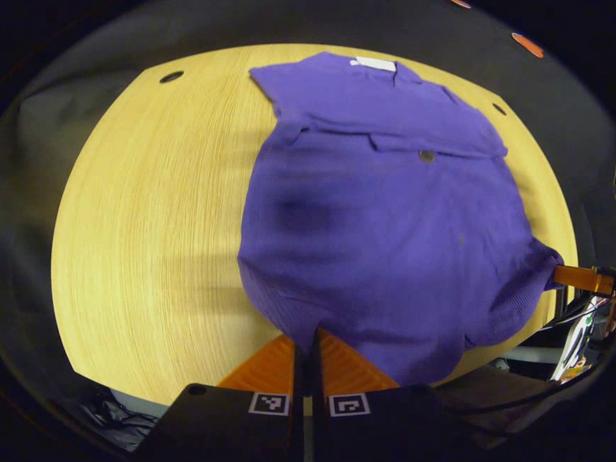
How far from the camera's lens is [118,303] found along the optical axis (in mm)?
192

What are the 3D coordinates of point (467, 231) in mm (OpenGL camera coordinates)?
(203, 3, -238)

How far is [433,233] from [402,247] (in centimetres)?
4.9

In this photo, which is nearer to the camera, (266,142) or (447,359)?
(447,359)

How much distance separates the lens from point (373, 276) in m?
0.213

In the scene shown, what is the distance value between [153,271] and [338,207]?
22.2cm

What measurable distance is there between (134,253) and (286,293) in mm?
194

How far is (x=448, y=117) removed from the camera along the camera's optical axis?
0.310 m

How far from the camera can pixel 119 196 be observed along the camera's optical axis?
0.235 metres

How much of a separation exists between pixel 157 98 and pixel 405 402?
58.4cm

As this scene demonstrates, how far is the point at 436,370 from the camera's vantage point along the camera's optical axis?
0.567 feet

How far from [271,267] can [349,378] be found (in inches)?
5.60

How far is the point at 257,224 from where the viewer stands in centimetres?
22.4

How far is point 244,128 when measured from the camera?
275 millimetres

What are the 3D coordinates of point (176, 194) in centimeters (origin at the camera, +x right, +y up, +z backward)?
(-15.8, 5.3, -23.8)

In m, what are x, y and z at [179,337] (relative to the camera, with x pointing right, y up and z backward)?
(-0.140, -0.129, -0.190)

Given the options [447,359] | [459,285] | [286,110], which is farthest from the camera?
[286,110]

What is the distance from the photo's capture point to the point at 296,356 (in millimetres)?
108

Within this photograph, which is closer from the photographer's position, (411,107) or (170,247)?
(170,247)

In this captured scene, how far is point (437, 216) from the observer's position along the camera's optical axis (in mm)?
240

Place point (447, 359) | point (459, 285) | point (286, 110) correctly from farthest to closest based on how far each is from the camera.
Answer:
point (286, 110), point (459, 285), point (447, 359)

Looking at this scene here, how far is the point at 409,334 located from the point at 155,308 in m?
0.275
